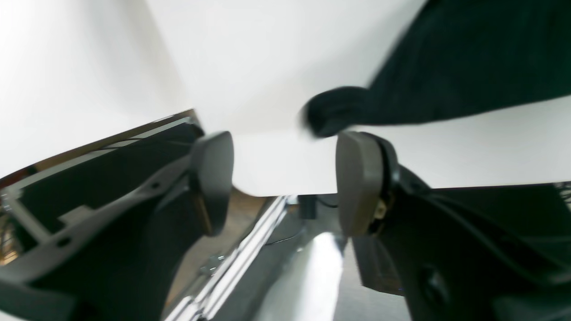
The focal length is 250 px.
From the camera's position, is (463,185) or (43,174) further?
(43,174)

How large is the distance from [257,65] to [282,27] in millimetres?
48

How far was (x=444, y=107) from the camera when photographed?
197 mm

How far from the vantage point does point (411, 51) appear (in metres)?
0.190

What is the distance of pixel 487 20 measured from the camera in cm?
16.3

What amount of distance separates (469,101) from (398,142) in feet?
0.205

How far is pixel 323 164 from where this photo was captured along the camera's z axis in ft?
0.906

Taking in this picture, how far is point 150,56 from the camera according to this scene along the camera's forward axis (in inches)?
17.95

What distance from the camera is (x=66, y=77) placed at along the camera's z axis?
37.5cm

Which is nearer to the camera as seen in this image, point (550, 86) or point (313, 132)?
point (550, 86)

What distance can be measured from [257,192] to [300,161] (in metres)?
0.093

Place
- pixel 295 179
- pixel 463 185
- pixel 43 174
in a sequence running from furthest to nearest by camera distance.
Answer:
pixel 43 174
pixel 295 179
pixel 463 185

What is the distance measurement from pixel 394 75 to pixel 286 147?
137 mm

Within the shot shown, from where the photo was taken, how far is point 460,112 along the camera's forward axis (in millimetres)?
193

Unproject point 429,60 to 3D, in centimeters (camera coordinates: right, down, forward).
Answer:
(11.2, -7.8, 18.8)

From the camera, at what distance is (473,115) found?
0.190 meters

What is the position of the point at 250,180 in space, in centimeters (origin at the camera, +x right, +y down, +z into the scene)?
(-4.9, 2.8, 34.3)

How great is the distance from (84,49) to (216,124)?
26.2cm

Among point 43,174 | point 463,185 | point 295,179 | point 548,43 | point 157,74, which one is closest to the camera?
point 548,43

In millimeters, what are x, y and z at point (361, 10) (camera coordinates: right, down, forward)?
(61, -121, 196)

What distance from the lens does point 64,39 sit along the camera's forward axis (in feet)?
1.203

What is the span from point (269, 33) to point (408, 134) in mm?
164

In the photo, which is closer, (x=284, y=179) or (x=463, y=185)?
(x=463, y=185)
